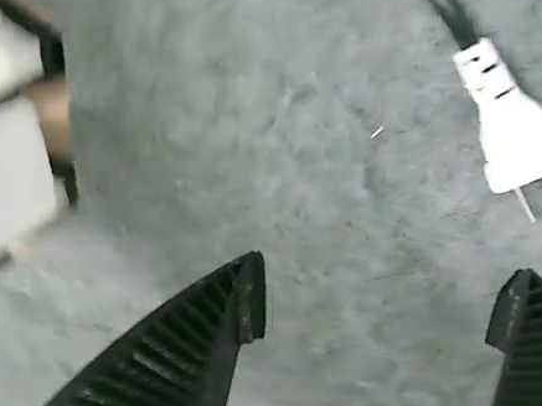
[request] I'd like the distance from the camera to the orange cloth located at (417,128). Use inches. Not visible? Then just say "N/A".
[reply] N/A
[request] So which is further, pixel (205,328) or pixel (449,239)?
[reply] pixel (449,239)
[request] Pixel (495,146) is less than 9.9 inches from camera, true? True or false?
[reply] true
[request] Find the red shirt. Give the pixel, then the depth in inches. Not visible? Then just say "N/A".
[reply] N/A
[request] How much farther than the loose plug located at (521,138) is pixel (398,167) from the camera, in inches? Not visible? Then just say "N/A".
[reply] around 1.1 inches
